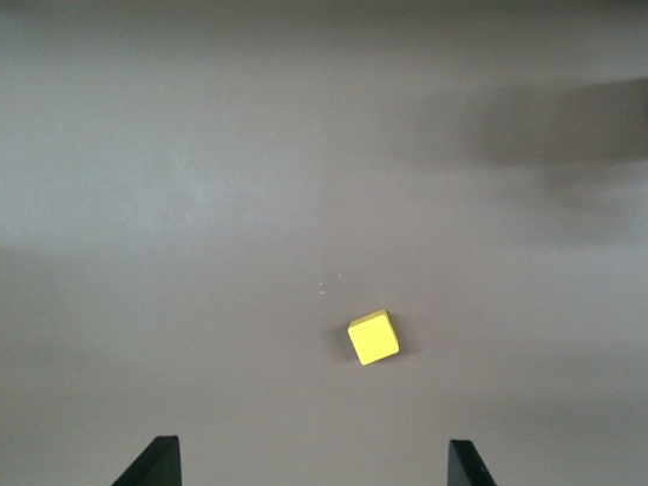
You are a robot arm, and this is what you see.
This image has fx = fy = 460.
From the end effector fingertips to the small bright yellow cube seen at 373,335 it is 15.6 in.
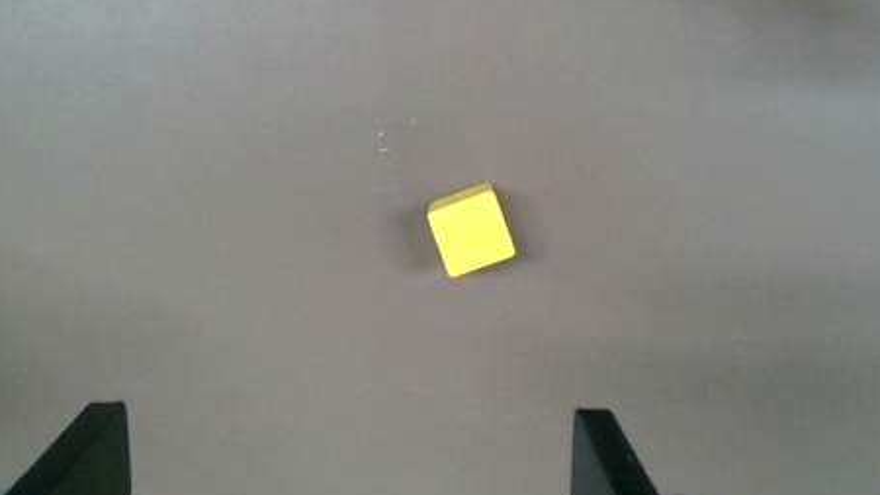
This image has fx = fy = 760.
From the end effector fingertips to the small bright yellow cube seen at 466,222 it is 14.7 in.
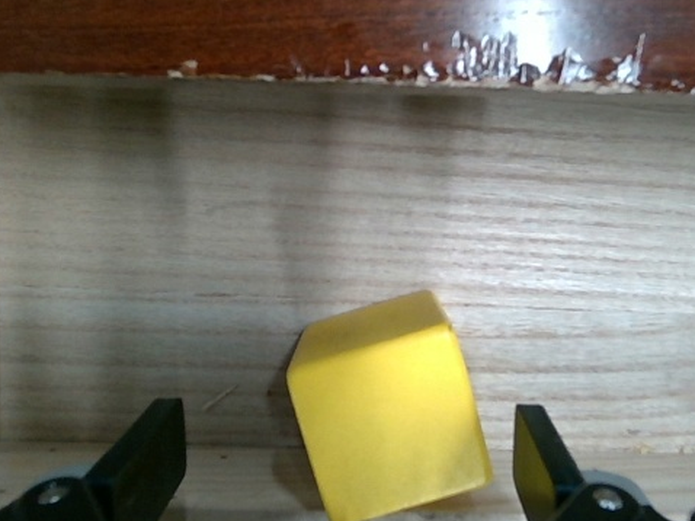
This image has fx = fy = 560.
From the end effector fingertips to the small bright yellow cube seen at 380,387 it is 0.7 in.
